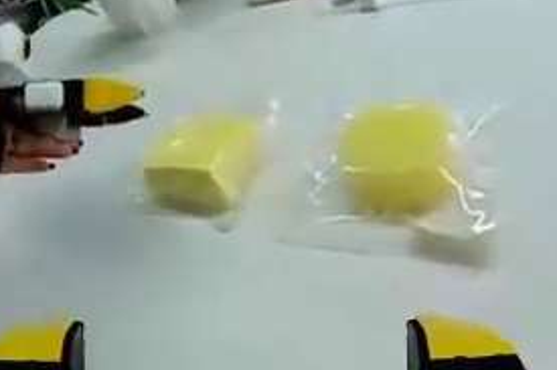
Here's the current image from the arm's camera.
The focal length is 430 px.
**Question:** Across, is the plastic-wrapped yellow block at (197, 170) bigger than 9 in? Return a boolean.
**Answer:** false

